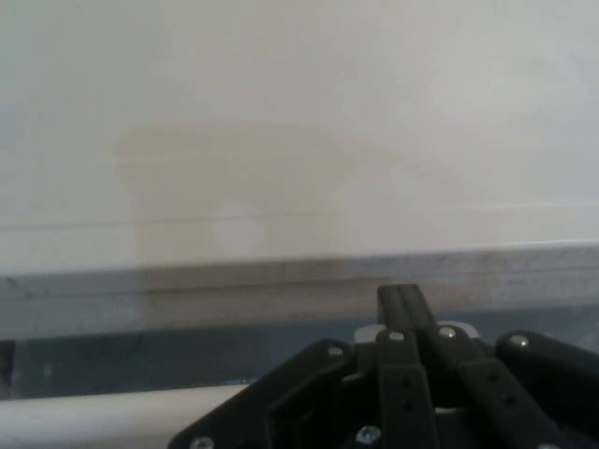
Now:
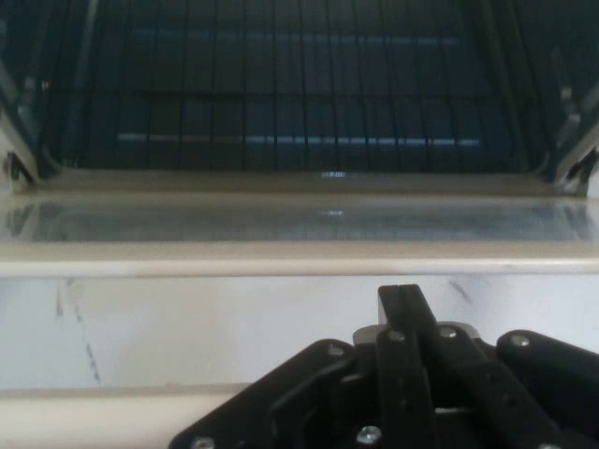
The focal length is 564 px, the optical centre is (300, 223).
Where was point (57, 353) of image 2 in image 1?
out of view
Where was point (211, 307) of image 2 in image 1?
out of view
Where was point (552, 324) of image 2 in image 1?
out of view
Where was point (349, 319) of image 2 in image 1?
out of view
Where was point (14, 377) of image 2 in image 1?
out of view
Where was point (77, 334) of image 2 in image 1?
out of view
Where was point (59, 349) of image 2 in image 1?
out of view
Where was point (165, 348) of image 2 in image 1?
out of view
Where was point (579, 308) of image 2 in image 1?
out of view
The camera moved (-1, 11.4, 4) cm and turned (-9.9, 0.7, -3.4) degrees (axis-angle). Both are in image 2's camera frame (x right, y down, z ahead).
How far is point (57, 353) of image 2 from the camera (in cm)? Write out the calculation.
Same point in image 1: out of view, so can't triangulate
Estimated depth ≈ 39.6 cm
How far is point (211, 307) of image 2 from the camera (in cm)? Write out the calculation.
Same point in image 1: out of view, so can't triangulate
Estimated depth ≈ 42.0 cm
